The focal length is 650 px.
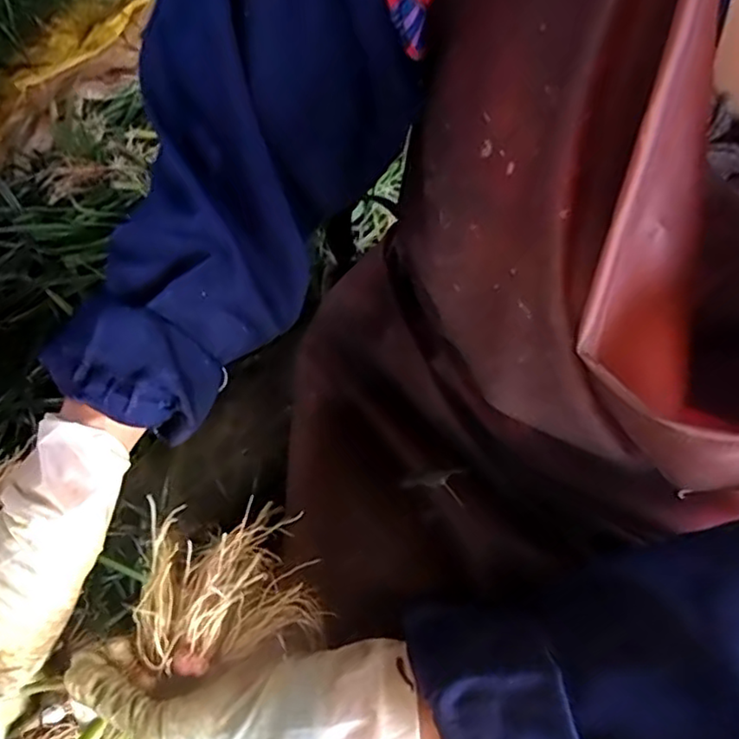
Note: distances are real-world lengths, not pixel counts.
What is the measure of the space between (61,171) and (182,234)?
0.466m

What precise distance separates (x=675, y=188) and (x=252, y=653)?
0.271 meters

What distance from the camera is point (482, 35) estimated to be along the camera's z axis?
0.794 ft

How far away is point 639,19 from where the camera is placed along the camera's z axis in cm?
19.9

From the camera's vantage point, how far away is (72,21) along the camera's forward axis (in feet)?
3.648

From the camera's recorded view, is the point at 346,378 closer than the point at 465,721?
No

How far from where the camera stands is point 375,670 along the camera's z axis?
0.984ft

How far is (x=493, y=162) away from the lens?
252mm

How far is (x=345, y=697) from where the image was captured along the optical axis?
28.6 cm

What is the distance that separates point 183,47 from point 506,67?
0.159m

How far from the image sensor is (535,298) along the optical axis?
25.2 cm

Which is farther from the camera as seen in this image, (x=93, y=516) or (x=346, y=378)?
(x=346, y=378)

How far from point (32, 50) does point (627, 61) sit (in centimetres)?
108.3

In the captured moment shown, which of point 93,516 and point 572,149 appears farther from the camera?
point 93,516

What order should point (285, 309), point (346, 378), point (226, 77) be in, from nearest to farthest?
1. point (226, 77)
2. point (285, 309)
3. point (346, 378)

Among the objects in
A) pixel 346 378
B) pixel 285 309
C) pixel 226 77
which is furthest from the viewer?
pixel 346 378

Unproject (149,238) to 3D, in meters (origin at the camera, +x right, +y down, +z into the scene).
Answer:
(-0.123, -0.070, 0.358)

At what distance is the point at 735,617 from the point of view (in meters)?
0.256

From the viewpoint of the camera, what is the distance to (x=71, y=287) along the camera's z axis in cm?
63.8

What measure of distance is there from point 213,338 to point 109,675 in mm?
198

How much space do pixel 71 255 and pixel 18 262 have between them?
72 mm

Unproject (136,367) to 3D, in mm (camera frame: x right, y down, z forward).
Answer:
(-126, -1, 337)

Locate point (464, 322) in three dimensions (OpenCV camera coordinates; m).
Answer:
(0.039, -0.018, 0.308)
